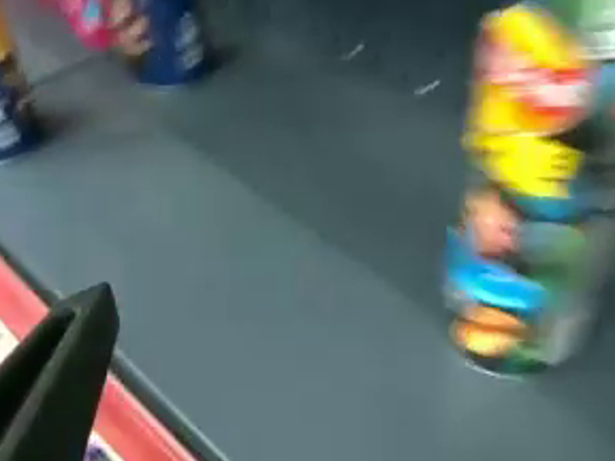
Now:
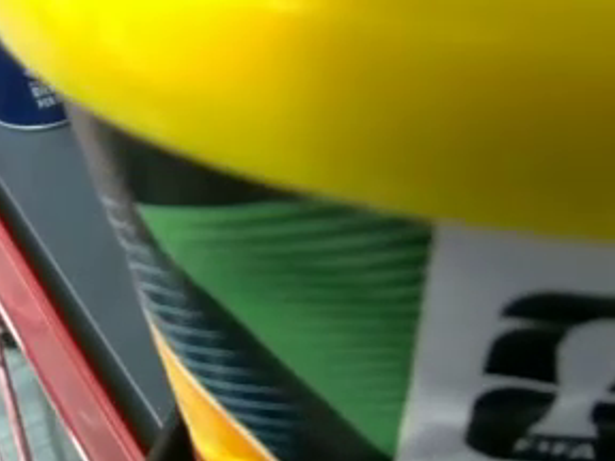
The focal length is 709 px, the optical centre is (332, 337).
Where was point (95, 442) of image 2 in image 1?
hidden
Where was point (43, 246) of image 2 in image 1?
[11, 248]
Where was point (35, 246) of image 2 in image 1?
[4, 249]
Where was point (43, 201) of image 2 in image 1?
[6, 217]
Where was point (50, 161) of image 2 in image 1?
[6, 188]
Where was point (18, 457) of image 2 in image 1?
out of view
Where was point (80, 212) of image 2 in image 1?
[36, 222]
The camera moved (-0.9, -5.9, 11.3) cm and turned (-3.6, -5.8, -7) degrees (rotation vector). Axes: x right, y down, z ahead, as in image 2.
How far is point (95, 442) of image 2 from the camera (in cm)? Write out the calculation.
In image 1: hidden, so can't triangulate
Depth ≈ 28.1 cm
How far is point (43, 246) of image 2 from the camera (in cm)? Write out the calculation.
In image 1: (11, 248)
Lens distortion: small
Corrected for the turn = (11, 248) rotated by (3.6, 5.8, 7) degrees = (106, 173)
Shift in y = 173 − 246 = -73 px
Pixels from centre = 173 − 337 = -164 px
Depth = (focal length × move down − pixels from centre × move ahead) / shift = (709 × (-5.9) − (-164) × 11.3) / (-73) = (-4183.1 − (-1853.2)) / (-73) = -2329.9 / (-73) = 31.9 cm
